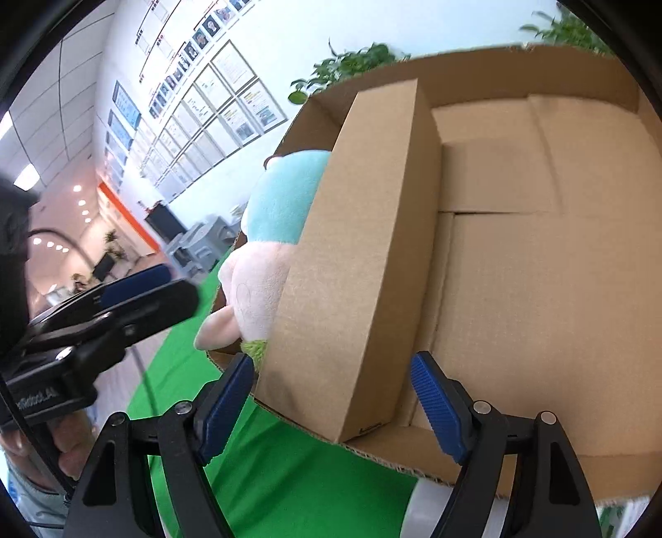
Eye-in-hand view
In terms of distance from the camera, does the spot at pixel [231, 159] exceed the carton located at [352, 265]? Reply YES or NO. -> YES.
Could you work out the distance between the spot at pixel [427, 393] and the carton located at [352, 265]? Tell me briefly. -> Somewhere around 0.2 ft.
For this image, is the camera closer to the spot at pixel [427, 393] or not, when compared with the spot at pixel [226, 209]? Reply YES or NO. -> YES.
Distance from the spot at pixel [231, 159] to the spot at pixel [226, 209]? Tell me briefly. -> Just about 2.2 ft.
